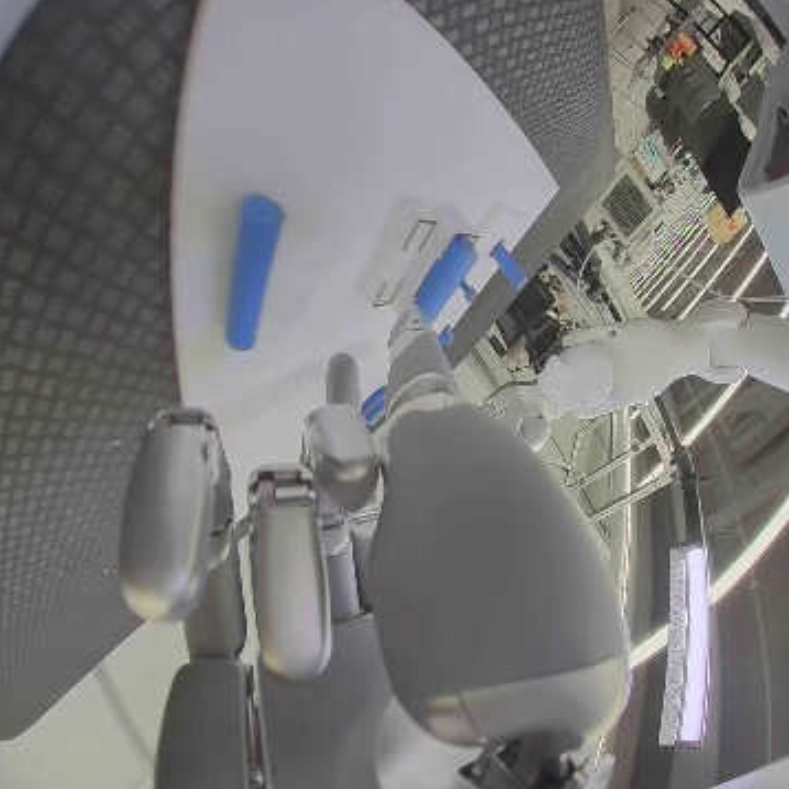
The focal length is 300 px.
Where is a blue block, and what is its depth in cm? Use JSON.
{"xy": [258, 217], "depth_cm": 7.0}
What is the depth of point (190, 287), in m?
0.082
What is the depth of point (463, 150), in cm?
12.8
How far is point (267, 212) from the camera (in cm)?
7.2
